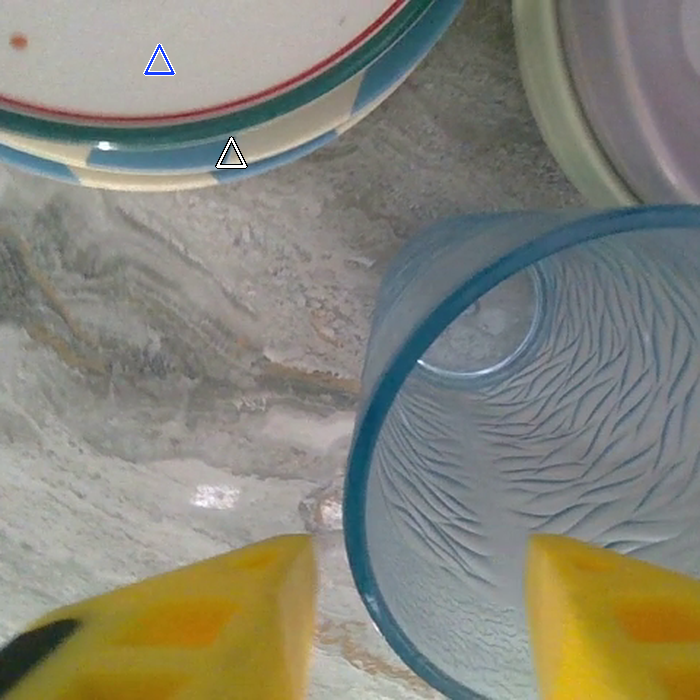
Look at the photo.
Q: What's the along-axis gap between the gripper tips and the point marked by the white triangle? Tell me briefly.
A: Something like 9.5 cm.
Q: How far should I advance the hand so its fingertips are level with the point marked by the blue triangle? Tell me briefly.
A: 9.3 cm from the fingertips.
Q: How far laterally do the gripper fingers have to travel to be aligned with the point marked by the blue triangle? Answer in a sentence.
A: It's 6.7 cm left.
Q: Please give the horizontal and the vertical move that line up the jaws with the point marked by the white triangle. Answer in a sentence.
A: That's 5.2 cm left and 5.3 cm up.
